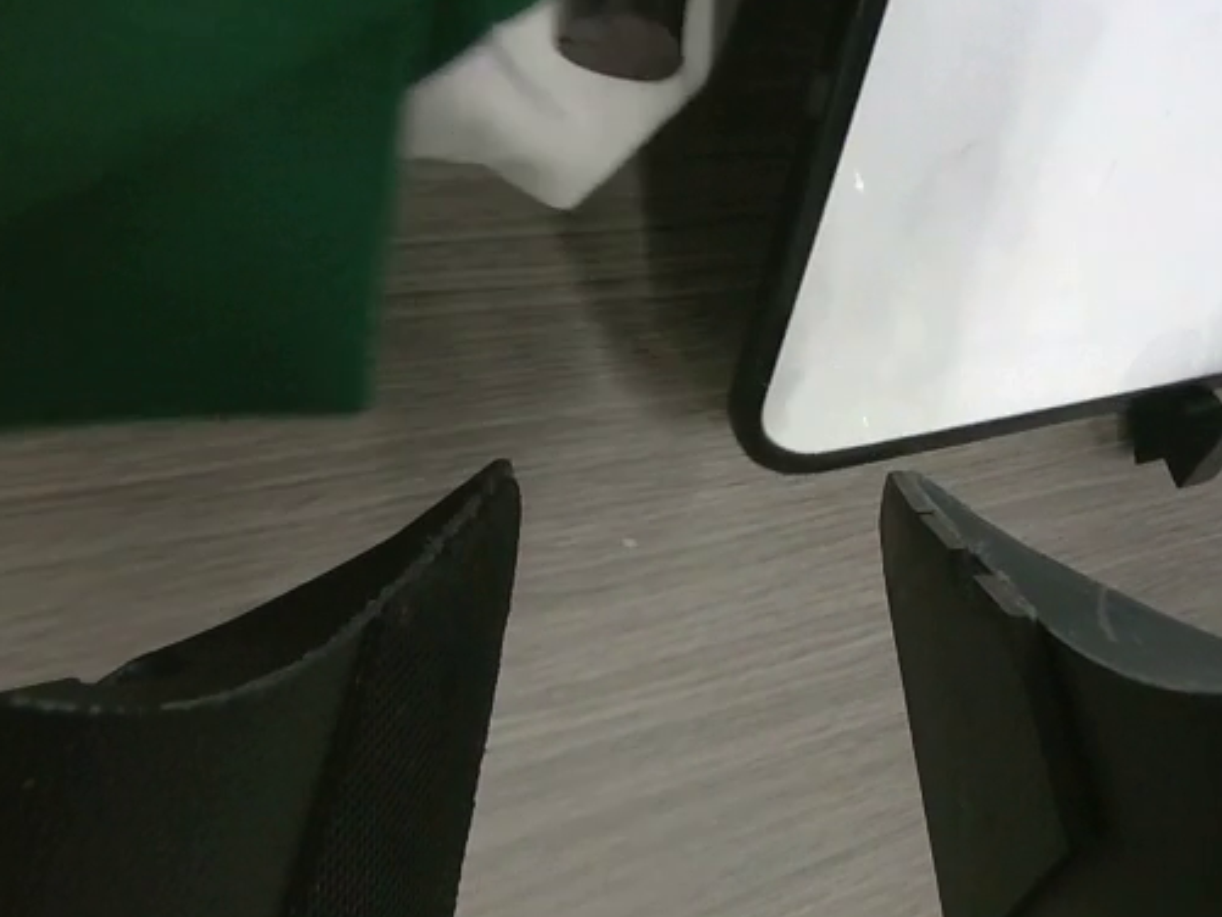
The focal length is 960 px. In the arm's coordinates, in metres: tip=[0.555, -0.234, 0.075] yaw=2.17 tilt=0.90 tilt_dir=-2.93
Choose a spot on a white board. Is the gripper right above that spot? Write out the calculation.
White board: at (1179, 135)
Spot straight below the gripper: (600, 448)
Gap right in the image: about 0.081 m
Gap up in the image: about 0.058 m
Image right, in the arm's axes = (cos(yaw), sin(yaw)) = (cos(2.17), sin(2.17)) = (-0.564, 0.826)
Image up, in the arm's axes = (-sin(yaw), cos(yaw)) = (-0.826, -0.564)
Move = gap right * image right + gap up * image up = 0.081 * (-0.564, 0.826) + 0.058 * (-0.826, -0.564) = (-0.094, 0.034) m
Target = tip + move = (0.555, -0.234) + (-0.094, 0.034) = (0.461, -0.200) m
Length of the move = sqrt((-0.094)^2 + 0.034^2) = 0.100 m
Lined up (within 0.02 m)? 0.100 >= 0.02, so no
